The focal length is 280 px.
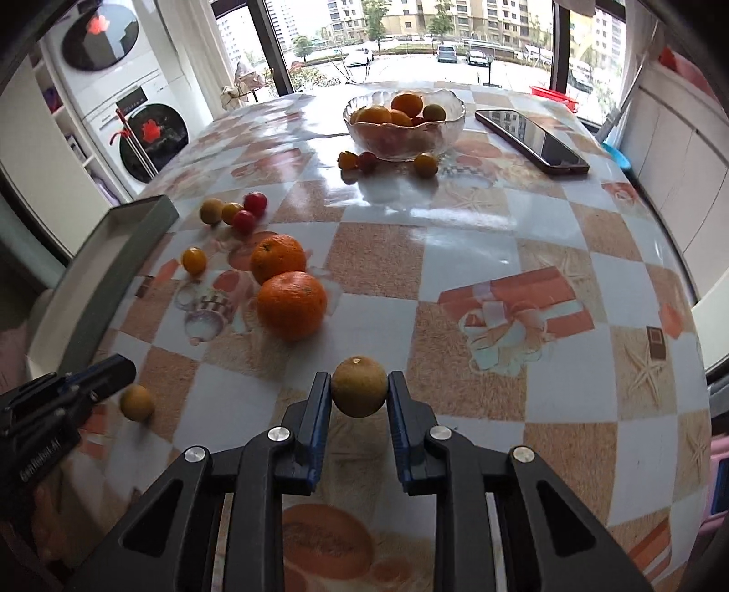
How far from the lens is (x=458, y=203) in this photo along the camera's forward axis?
198 millimetres

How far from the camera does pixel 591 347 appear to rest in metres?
0.122

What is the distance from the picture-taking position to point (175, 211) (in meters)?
0.268

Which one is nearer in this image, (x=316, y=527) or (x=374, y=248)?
(x=316, y=527)

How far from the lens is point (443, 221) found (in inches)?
7.50

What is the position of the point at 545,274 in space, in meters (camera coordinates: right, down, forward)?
(0.123, -0.024, 0.153)

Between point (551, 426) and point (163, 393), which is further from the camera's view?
point (163, 393)

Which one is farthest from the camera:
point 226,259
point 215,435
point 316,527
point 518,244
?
point 226,259

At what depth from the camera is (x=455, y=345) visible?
5.62 inches

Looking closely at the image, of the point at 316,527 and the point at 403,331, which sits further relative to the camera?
the point at 403,331

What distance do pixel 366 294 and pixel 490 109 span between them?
14.55 inches

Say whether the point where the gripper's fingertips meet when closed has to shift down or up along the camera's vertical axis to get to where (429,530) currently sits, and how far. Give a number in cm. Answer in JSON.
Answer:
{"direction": "down", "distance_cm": 6.5}

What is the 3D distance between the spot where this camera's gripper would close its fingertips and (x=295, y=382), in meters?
0.040

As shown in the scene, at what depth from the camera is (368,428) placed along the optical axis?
0.423ft

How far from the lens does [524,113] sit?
28.5 cm

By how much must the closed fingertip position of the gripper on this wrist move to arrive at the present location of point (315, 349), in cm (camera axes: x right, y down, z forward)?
(-2.4, -1.5, 2.7)

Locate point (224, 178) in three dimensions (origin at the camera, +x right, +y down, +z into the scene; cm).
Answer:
(-16.9, -16.9, 29.9)

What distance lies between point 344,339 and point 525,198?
0.189 meters

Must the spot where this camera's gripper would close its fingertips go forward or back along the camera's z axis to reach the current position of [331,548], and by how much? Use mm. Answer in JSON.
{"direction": "back", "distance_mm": 31}

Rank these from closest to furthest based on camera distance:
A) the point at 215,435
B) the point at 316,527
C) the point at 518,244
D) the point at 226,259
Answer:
the point at 316,527 < the point at 215,435 < the point at 518,244 < the point at 226,259

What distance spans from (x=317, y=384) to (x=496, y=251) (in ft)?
0.472

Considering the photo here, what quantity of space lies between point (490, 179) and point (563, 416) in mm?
200

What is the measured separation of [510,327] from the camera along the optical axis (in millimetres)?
141

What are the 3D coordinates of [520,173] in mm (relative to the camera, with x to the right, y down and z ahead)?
(155, -131, 210)

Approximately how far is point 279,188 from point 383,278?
0.521ft

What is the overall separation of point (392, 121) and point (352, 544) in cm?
32.9

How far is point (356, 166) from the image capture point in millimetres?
244
